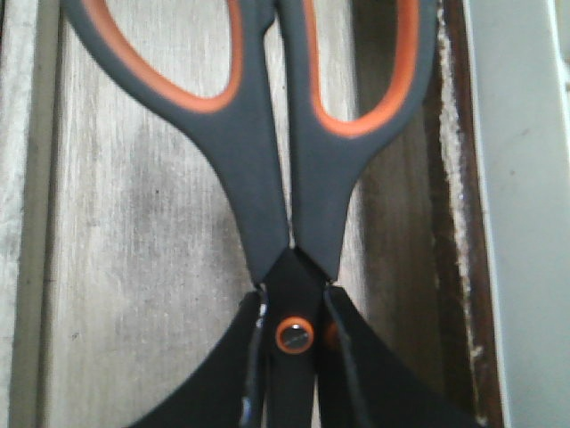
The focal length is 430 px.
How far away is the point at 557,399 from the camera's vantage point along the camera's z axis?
95 millimetres

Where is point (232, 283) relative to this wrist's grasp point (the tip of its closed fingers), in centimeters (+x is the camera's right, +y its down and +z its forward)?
(-2.4, 0.1, 6.7)

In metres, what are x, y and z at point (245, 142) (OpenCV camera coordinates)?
(-0.010, -0.014, 0.096)

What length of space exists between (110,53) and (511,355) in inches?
4.38

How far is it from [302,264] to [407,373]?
1.46 inches

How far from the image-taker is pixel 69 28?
7.33 inches

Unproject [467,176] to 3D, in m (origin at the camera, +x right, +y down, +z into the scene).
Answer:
(0.047, -0.007, 0.114)

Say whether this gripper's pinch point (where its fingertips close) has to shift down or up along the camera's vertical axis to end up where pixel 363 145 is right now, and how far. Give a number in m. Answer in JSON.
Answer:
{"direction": "up", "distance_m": 0.045}

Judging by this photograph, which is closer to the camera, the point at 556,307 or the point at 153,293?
the point at 556,307

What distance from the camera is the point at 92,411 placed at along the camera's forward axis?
0.160 meters

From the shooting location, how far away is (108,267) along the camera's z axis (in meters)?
0.172

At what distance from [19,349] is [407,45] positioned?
0.140 meters

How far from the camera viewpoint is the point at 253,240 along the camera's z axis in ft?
0.341

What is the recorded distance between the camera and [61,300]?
16.3cm

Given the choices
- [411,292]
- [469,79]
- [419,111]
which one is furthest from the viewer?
[411,292]

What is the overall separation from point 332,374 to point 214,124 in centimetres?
5.6

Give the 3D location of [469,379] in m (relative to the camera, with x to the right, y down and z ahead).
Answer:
(0.045, 0.043, 0.109)

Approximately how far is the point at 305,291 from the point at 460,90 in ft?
0.219

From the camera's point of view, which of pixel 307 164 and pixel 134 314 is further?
pixel 134 314

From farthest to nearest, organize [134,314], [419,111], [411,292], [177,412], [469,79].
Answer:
[411,292], [134,314], [419,111], [469,79], [177,412]

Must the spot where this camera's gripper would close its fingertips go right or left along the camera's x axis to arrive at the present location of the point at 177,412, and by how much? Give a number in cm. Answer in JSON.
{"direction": "left", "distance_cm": 1.7}

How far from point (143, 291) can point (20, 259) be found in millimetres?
48

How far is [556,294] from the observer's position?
0.096 m

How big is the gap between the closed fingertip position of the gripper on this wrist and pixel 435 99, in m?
0.075

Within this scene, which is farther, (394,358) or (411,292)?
(411,292)

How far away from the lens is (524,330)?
10.2cm

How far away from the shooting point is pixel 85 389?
16.0 cm
